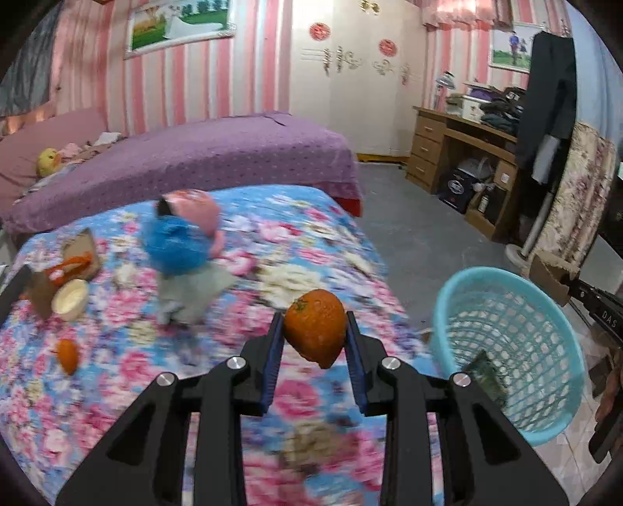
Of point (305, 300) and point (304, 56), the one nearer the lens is point (305, 300).
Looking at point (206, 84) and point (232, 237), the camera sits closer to point (232, 237).
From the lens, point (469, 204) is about 1.52 meters away.
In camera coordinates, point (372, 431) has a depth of 0.13 meters.
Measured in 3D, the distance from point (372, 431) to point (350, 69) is 2.63 meters.
